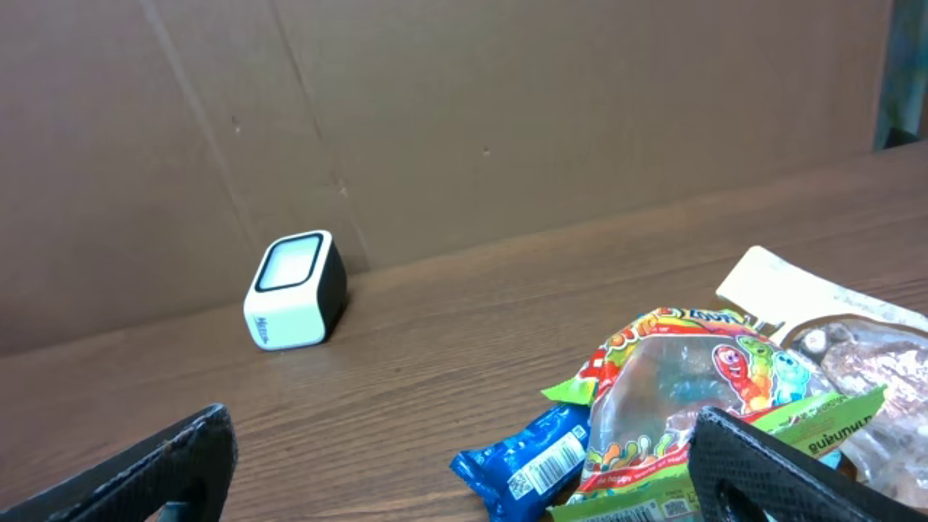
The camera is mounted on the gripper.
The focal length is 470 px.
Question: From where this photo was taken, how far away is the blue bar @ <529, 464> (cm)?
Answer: 25.9 centimeters.

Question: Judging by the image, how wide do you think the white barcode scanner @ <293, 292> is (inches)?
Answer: 4.4 inches.

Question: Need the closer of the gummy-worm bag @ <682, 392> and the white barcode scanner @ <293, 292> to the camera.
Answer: The gummy-worm bag.

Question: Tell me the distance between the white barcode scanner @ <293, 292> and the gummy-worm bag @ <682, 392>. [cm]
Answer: 39.2 centimeters.

